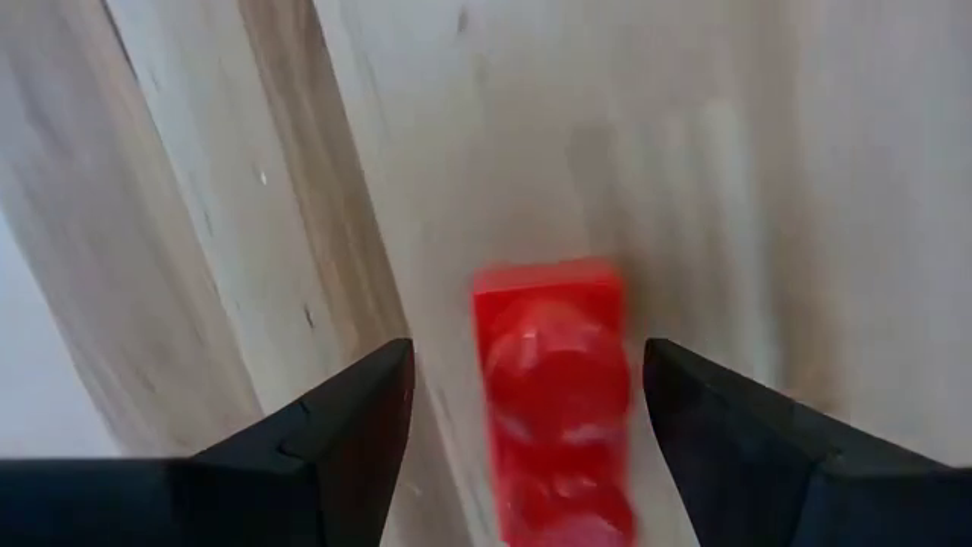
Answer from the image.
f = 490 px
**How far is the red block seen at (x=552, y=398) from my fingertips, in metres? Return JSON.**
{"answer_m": 0.010}

